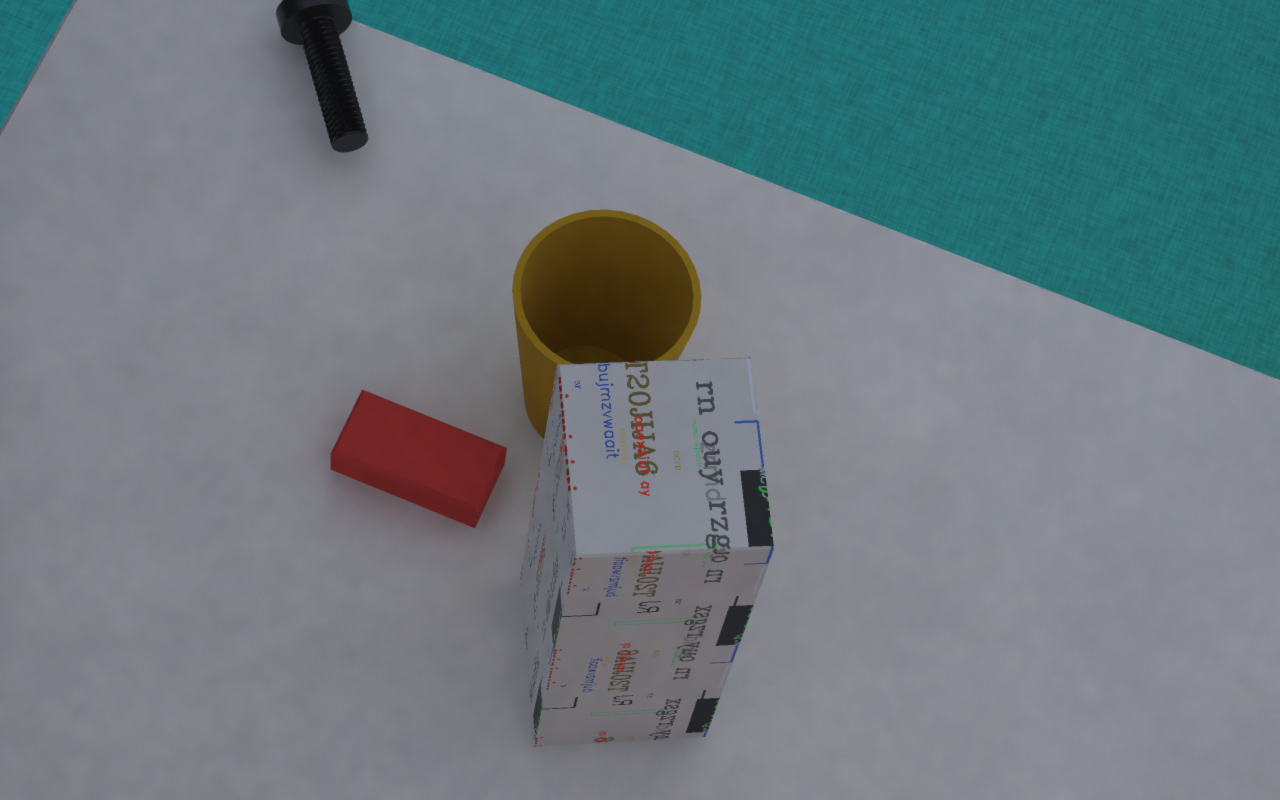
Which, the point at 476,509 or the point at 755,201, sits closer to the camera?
the point at 476,509

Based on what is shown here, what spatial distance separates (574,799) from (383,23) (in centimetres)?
97.0

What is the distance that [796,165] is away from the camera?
202.5 centimetres

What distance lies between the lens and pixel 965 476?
1.24m

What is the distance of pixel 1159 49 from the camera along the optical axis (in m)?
2.09

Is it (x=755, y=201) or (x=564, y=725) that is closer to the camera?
(x=564, y=725)

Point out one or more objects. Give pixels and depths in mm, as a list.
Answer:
- cup (599, 299): 1215 mm
- block (418, 458): 1199 mm

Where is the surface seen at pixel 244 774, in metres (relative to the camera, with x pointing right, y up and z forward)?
(-0.148, -0.140, 1.158)

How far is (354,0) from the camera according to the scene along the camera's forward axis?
2045 mm

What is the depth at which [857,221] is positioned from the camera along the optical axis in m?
1.28

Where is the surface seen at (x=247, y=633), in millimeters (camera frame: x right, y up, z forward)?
(-150, -89, 1182)

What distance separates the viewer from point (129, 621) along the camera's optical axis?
1179 millimetres

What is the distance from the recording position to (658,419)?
102.7 centimetres

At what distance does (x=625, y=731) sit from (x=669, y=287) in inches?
6.67

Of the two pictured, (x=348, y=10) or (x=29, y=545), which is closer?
(x=29, y=545)

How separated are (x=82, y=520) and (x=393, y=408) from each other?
127mm

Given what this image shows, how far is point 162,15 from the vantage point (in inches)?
50.94

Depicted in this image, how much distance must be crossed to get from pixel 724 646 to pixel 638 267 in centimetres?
17.2
